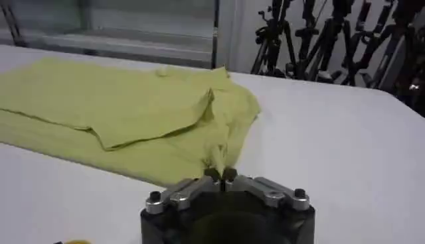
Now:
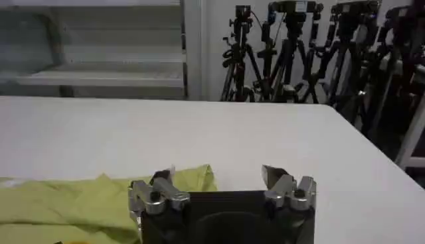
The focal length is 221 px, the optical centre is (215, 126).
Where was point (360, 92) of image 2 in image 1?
[411, 86]
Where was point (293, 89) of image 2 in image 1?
[330, 76]
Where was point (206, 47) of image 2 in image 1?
[238, 23]
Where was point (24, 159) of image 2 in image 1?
[33, 107]
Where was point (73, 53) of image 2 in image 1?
[101, 18]
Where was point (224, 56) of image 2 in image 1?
[257, 33]
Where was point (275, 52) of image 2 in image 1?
[316, 32]
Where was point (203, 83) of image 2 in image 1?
[231, 62]
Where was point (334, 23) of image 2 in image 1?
[390, 4]
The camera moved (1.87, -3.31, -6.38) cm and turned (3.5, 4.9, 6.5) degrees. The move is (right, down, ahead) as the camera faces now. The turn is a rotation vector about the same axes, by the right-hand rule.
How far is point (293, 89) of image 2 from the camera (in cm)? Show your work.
In image 1: (330, 76)
Lens distortion: small
Without the rotation = (330, 76) rotated by (-3.5, -4.9, -6.5) degrees = (300, 81)
Shift in y = 81 - 89 = -8 px, too small to triangulate
Depth ≈ 123.3 cm
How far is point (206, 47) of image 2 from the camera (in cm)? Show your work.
In image 1: (238, 23)
Lens distortion: small
Without the rotation = (238, 23) rotated by (-3.5, -4.9, -6.5) degrees = (208, 38)
Shift in y = 38 - 47 = -9 px, too small to triangulate
Depth ≈ 146.3 cm
